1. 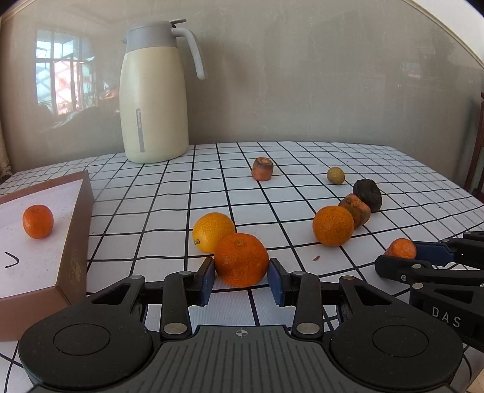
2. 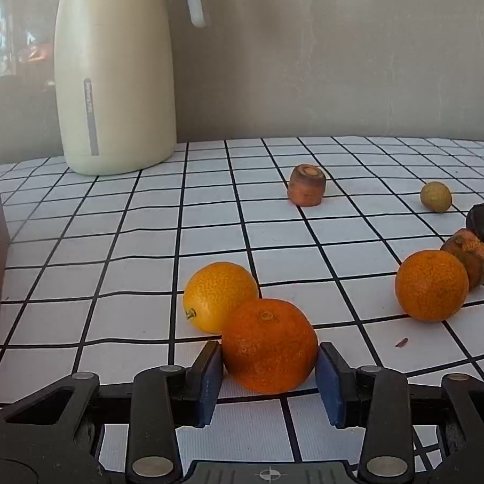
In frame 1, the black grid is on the left.
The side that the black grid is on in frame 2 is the left.
